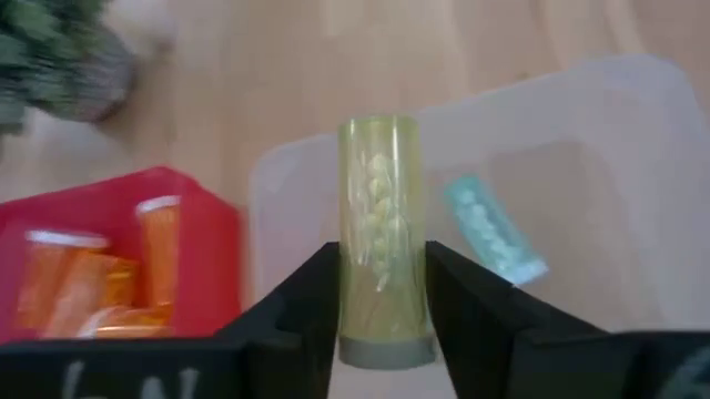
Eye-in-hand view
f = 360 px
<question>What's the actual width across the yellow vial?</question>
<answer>23 mm or so.</answer>
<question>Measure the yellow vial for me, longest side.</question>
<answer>66 mm end to end.</answer>
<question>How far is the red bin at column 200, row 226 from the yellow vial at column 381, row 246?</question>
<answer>It's about 153 mm.</answer>
